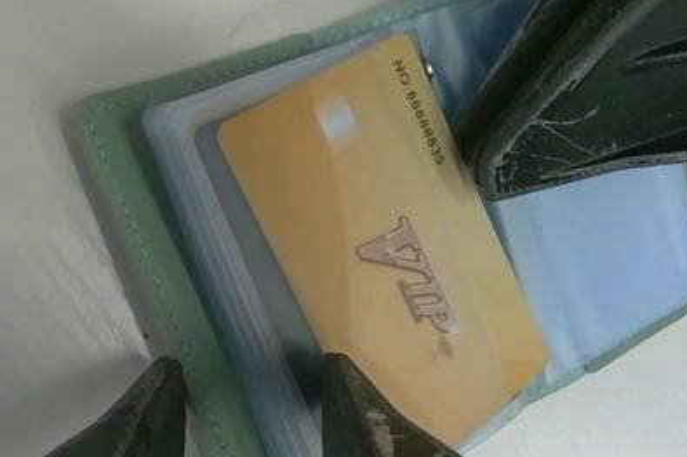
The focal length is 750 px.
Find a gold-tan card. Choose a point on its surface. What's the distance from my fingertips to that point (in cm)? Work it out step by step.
Where the fingertips would meet: at (252, 372), depth ≈ 14.9 cm
Gold-tan card: at (340, 153), depth ≈ 15.4 cm
Forward = object depth − fingertip depth = 15.4 − 14.9 = 0.5 cm
Right of the fingertips ≈ 1.8 cm
Down from the fingertips ≈ -4.4 cm
Total distance = √(forward² + right² + down²) = √(0.5² + 1.8² + (-4.4)²) = 4.8 cm
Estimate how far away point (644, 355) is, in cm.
20.9
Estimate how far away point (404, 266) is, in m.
0.159
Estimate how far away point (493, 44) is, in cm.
18.2
